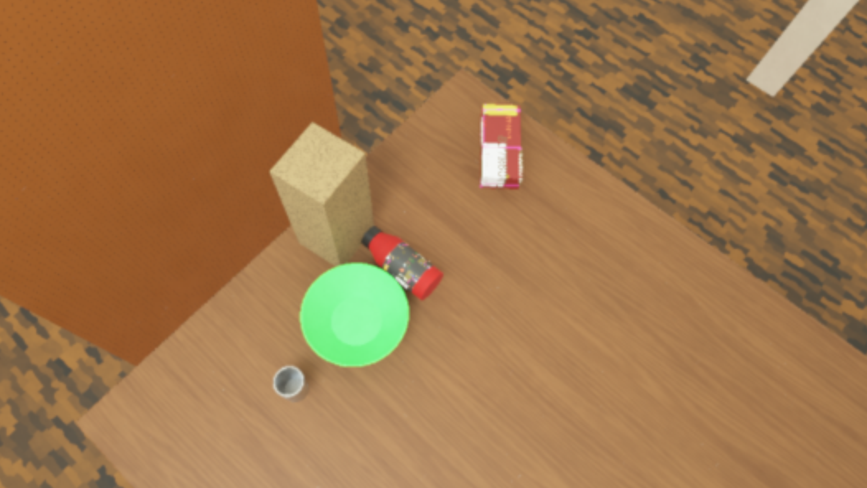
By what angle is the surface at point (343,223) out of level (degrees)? around 90°
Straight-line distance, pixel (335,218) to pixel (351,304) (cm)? around 14.3 cm
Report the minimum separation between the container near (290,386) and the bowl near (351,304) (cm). around 3.0 cm
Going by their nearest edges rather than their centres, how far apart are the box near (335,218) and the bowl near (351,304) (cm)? around 0.8 cm
